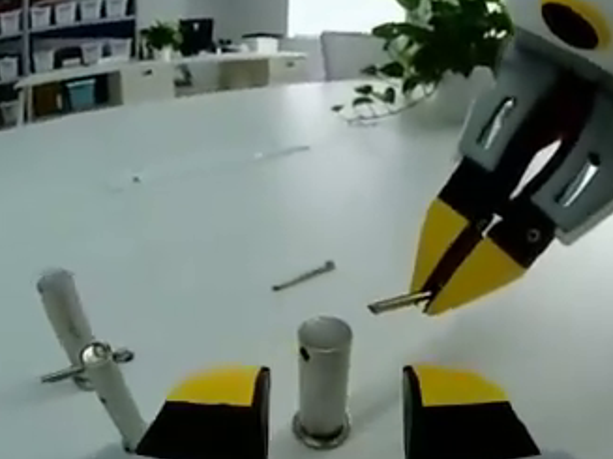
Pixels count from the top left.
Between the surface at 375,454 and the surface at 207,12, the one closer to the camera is the surface at 375,454.
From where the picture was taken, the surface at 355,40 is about 160.2 centimetres away.
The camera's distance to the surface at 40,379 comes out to 17.5 centimetres.
